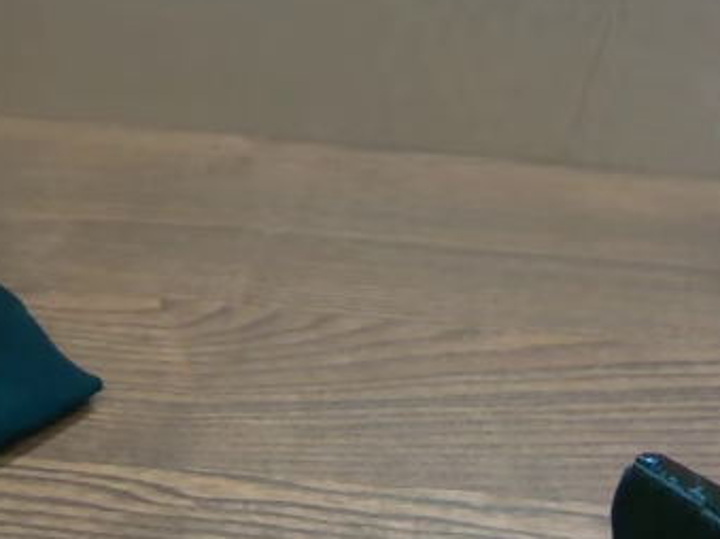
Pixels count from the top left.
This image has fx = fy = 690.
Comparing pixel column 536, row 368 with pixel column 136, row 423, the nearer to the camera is pixel column 136, row 423.
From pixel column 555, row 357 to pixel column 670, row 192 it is 0.284 m.
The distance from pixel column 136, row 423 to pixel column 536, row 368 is 0.213 m.
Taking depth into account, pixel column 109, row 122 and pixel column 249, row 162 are 0.143 m apart.
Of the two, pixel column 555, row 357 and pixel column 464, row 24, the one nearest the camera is pixel column 555, row 357.
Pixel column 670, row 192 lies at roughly 0.608 m from the camera.
